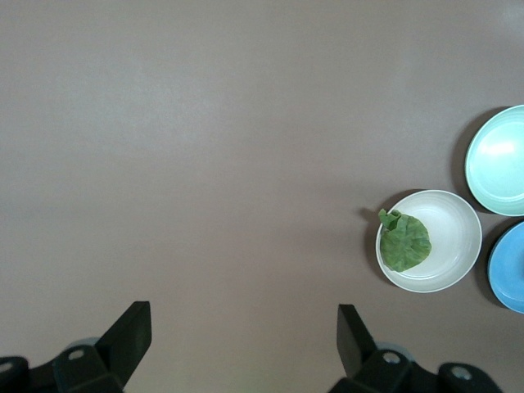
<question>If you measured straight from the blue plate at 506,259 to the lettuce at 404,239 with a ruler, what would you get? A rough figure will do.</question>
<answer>209 mm</answer>
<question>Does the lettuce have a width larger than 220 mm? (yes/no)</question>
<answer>No</answer>
